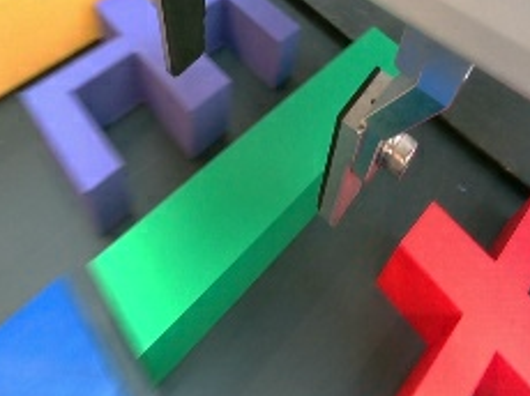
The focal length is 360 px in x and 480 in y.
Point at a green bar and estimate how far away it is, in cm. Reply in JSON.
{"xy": [176, 272], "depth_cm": 14.5}
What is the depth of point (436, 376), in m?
0.138
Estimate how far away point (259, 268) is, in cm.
17.9
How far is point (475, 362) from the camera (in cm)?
14.2
